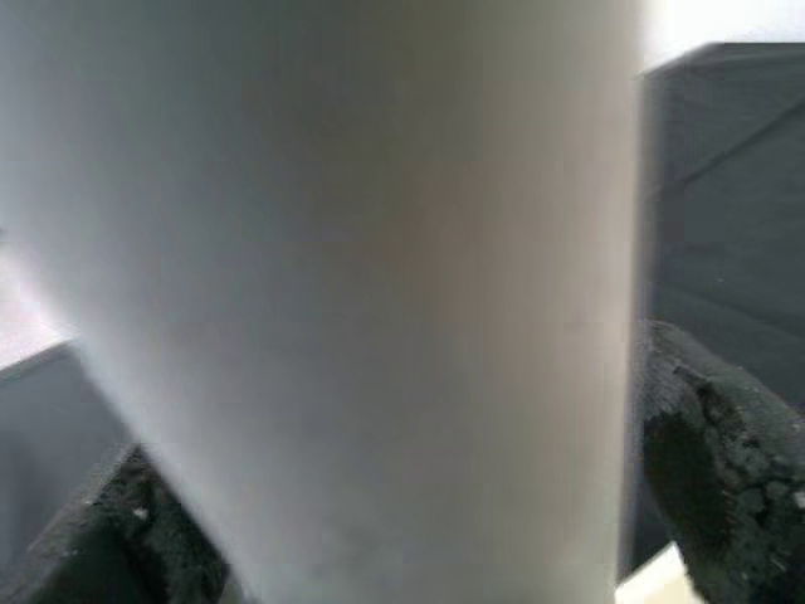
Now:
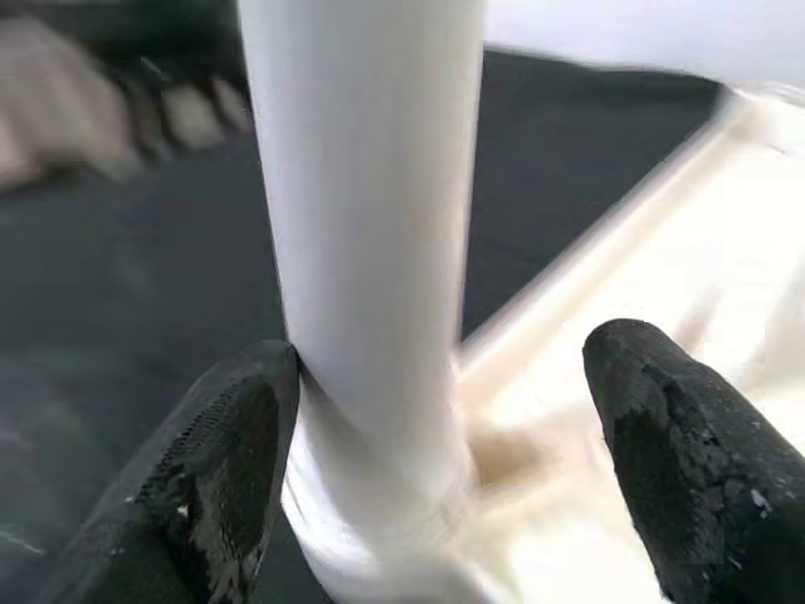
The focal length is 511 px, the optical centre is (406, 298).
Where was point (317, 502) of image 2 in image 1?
out of view
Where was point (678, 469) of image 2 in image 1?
on the gripper
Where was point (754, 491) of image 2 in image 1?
on the gripper
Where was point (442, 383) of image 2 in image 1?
moved
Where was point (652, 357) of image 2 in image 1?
on the gripper
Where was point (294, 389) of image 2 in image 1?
on the gripper
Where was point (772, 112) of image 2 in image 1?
out of view
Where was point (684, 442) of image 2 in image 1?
on the gripper
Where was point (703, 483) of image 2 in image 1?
on the gripper
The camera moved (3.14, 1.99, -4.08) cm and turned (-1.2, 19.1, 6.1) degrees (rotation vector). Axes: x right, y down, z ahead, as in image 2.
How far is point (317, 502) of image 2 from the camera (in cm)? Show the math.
In image 1: out of view, so can't triangulate
Depth ≈ 11.5 cm
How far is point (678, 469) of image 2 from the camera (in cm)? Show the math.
In image 1: it moves with the camera, so can't triangulate
Depth ≈ 6.7 cm
